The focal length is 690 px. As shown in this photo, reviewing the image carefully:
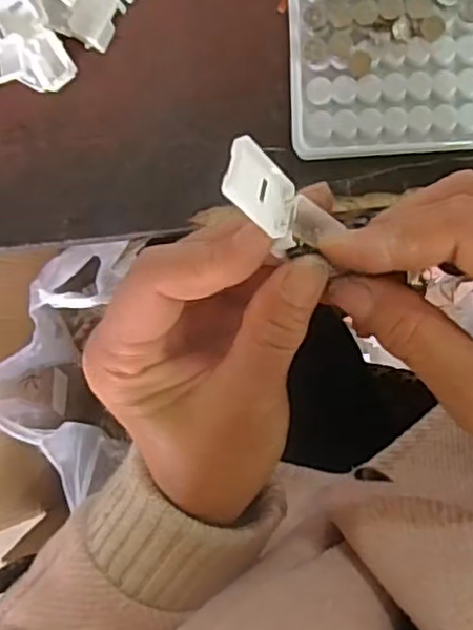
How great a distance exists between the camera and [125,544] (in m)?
0.277

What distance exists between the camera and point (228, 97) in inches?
13.75

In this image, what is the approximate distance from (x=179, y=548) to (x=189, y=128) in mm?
201

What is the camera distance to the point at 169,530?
263mm

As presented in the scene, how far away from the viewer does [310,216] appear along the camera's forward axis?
0.725ft

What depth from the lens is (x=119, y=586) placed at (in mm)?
280

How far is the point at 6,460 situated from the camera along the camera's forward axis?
835 mm

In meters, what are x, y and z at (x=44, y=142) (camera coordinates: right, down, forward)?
(-0.096, -0.087, 0.363)

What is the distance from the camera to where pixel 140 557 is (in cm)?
27.4

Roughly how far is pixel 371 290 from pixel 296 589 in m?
0.126

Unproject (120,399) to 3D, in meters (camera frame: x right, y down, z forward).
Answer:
(-0.039, 0.029, 0.241)

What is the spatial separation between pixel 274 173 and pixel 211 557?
0.152 metres

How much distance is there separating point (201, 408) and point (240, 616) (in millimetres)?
85

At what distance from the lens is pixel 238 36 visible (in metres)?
0.350

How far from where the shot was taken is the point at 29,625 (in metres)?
0.300

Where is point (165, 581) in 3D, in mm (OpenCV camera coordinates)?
(-28, 107, 275)

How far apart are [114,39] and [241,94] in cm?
7.0

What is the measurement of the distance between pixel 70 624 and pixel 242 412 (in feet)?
0.438
